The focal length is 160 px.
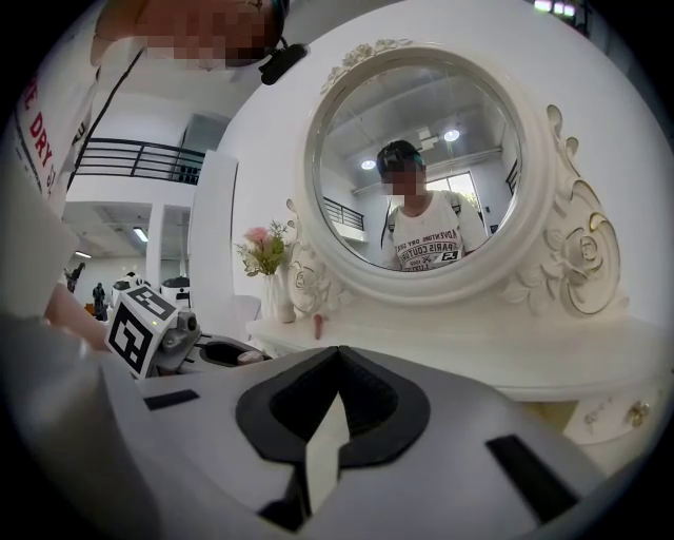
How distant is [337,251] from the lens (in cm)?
31.6

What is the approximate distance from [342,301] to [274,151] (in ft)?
2.247

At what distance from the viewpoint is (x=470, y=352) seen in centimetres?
16.5

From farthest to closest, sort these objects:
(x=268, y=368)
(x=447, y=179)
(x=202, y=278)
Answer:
1. (x=202, y=278)
2. (x=447, y=179)
3. (x=268, y=368)

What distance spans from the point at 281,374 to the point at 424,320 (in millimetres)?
229

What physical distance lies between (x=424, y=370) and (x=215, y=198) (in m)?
1.308

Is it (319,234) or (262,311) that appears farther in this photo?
(262,311)

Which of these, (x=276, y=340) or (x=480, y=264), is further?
(x=276, y=340)

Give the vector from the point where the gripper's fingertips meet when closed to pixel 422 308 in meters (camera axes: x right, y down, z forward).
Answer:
(0.136, 0.009, 0.116)

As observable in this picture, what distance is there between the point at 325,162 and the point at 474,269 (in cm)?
41.6

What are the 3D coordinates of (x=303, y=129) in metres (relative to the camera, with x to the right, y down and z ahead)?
(-0.106, -0.424, 0.390)

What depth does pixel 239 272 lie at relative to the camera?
0.848m

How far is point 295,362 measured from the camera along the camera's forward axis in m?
0.079

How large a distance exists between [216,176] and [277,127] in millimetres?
652

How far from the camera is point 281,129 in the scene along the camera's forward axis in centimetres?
54.1

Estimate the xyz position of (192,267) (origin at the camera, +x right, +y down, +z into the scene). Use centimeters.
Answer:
(-88.2, -0.4, 75.9)

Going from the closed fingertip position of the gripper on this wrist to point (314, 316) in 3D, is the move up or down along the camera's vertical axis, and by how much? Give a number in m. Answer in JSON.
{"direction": "down", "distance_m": 0.061}

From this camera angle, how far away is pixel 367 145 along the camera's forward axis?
1.031 ft

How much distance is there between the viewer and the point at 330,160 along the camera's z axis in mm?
377

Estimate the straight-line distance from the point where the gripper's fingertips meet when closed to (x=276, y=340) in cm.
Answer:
20.5

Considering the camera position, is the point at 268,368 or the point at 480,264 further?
the point at 480,264

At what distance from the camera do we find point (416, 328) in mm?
233

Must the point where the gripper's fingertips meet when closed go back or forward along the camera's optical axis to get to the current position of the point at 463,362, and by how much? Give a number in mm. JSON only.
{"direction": "forward", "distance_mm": 52}

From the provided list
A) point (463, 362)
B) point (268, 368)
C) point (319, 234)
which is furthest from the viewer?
point (319, 234)

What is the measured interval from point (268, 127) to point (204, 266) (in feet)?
2.934

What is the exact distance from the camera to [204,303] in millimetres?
800

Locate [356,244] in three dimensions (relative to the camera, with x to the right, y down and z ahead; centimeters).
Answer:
(3.8, -5.1, 33.2)
